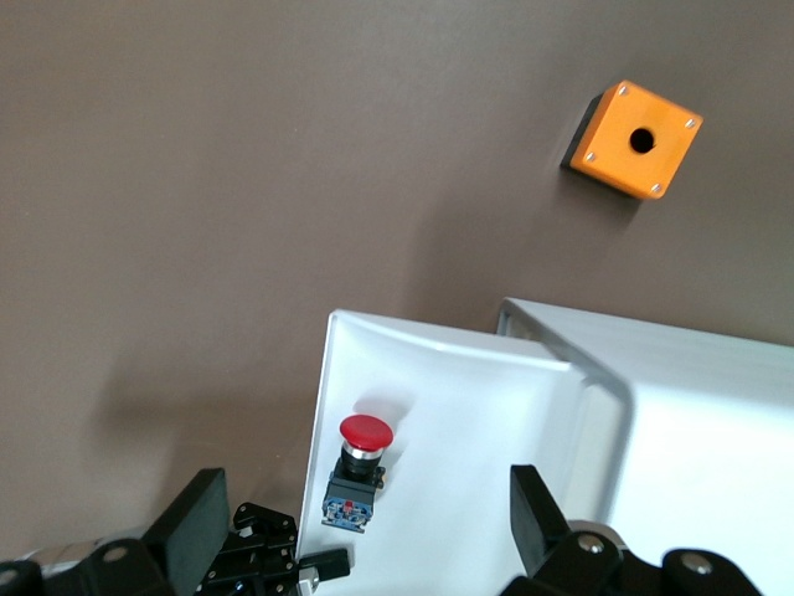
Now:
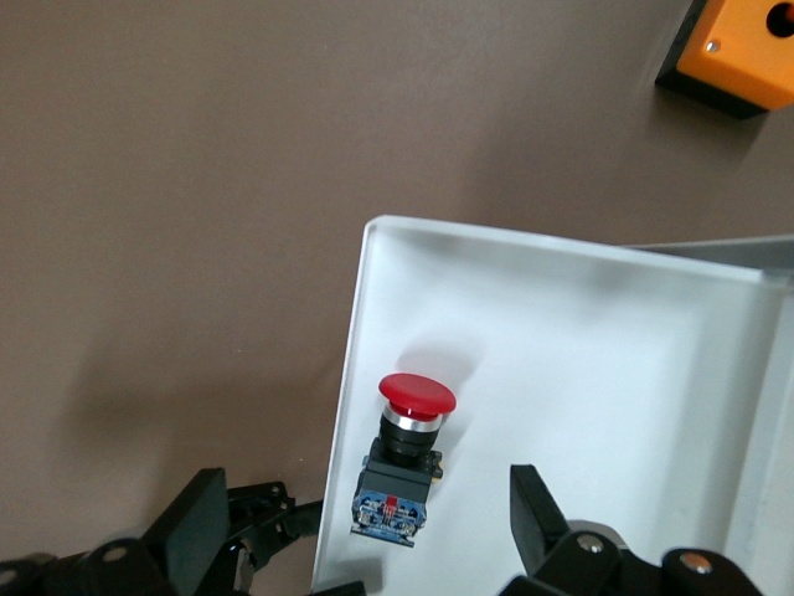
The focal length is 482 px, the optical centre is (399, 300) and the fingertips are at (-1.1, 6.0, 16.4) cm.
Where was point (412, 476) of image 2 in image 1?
[362, 487]
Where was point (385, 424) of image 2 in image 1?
[344, 453]
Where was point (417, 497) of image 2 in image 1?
[366, 501]
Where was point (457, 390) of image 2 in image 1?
[395, 426]
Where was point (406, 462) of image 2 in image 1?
[359, 478]
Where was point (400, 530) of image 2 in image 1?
[354, 522]
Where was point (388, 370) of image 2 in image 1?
[348, 412]
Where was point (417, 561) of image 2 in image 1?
[368, 542]
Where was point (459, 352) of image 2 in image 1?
[397, 400]
